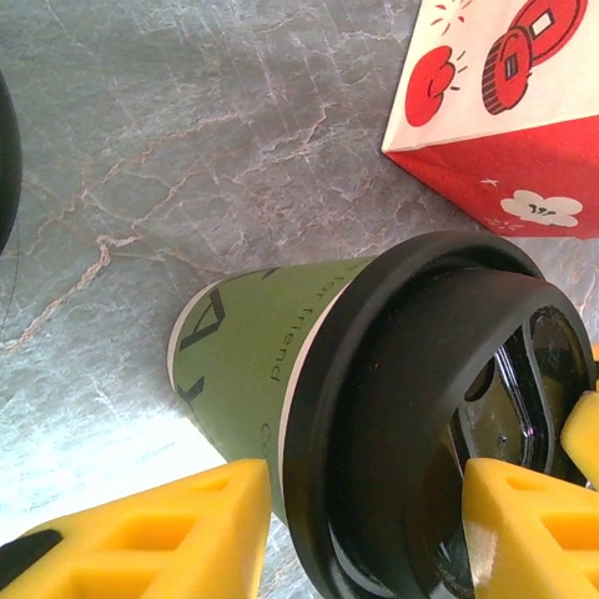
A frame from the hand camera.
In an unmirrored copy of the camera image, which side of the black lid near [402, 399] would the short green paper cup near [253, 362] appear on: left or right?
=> left
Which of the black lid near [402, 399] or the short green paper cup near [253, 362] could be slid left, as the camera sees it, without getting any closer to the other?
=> the short green paper cup
